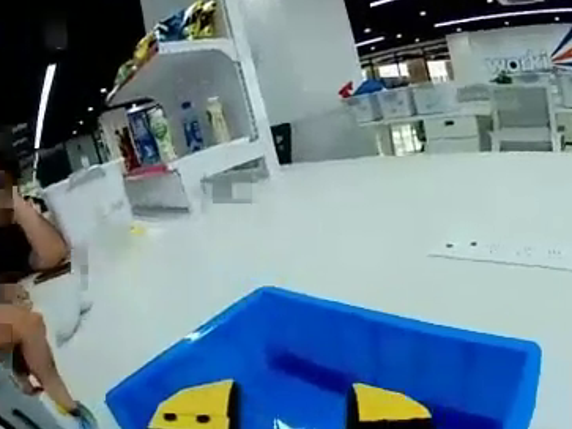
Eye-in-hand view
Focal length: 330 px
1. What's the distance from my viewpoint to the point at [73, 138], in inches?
187.8
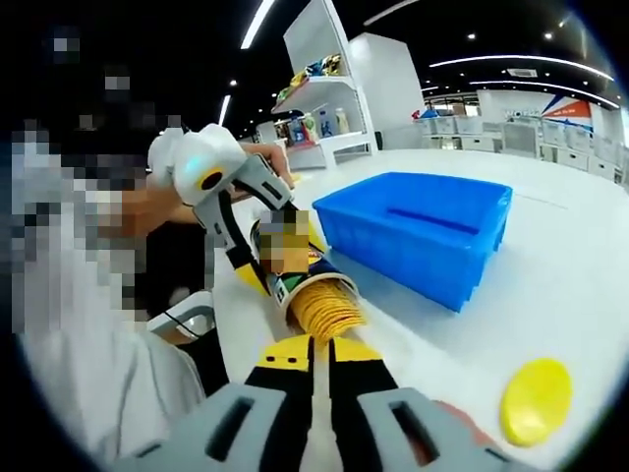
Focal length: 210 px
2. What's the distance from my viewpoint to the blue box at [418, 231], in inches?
5.9
